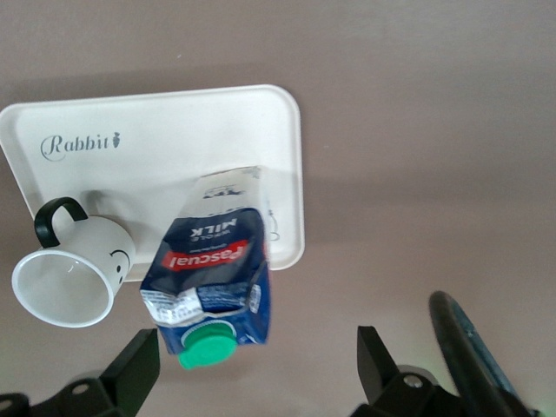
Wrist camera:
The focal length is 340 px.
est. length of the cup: 5 in
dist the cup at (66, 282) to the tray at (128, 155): 6 in
